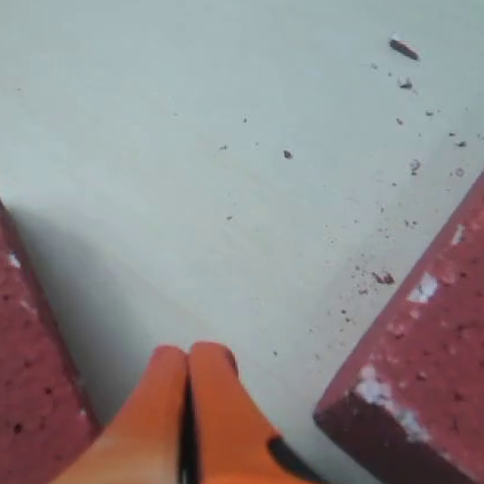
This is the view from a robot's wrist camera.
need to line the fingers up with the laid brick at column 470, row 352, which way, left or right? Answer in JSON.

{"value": "right"}

